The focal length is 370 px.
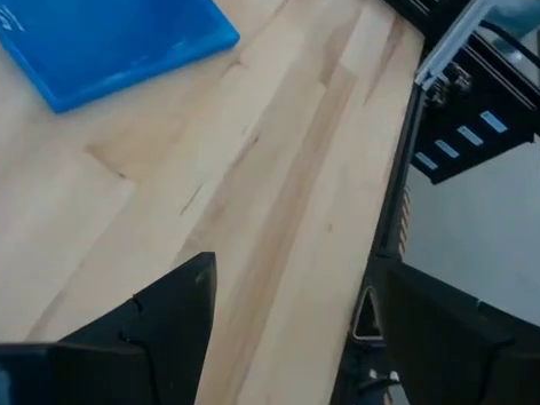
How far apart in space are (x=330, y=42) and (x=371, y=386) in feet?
1.25

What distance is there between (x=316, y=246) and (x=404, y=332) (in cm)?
24.5

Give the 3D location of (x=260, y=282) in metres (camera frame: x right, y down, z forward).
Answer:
(-0.008, 0.063, 0.292)

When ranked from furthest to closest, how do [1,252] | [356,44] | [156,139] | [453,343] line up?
[356,44]
[156,139]
[1,252]
[453,343]

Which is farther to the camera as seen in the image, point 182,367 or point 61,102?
point 61,102

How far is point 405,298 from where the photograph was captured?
8.6 centimetres

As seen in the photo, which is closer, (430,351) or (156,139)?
(430,351)

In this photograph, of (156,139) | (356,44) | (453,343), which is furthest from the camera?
(356,44)

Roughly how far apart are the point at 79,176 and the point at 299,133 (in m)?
0.21

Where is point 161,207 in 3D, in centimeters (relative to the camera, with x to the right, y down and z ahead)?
(-8.0, 0.4, 27.2)

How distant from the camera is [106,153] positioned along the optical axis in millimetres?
265

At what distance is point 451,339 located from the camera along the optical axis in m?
0.07

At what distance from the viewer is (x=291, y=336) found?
28.9cm

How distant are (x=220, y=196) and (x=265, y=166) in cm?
5.8

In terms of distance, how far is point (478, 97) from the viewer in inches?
24.27

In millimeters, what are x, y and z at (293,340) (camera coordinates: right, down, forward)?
(18, 107, 288)

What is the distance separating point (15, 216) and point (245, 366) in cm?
18.0

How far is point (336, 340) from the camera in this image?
0.31 meters

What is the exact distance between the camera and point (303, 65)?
16.42 inches

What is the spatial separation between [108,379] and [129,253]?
0.22 m

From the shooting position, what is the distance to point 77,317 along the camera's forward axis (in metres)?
0.22

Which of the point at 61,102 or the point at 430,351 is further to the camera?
the point at 61,102

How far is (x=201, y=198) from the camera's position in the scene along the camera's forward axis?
0.29m
